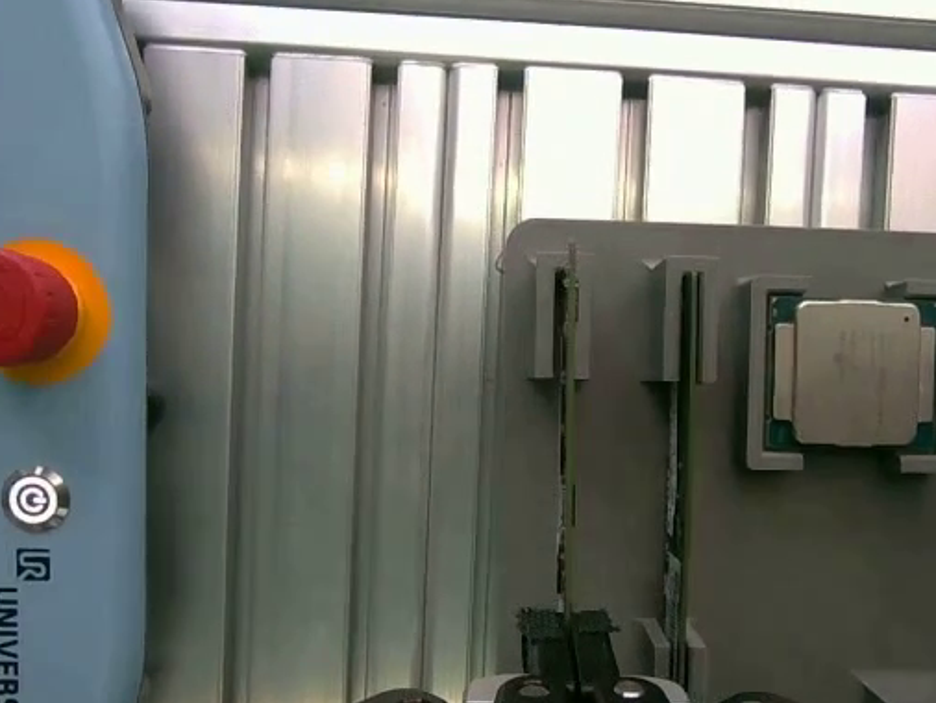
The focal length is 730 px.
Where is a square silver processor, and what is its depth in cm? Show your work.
Pixel: (851, 387)
Edge pixels: (776, 371), (933, 375)
Apparent size = sqrt((933 - 776)^2 + (375 - 371)^2) = 157 px
Real size ≈ 4.8 cm
Depth = focal length * real size / apparent size = 730 * 4.8 / 157 = 22.3 cm
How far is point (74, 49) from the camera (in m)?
0.187
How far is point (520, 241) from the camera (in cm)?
22.6
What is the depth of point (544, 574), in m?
0.229
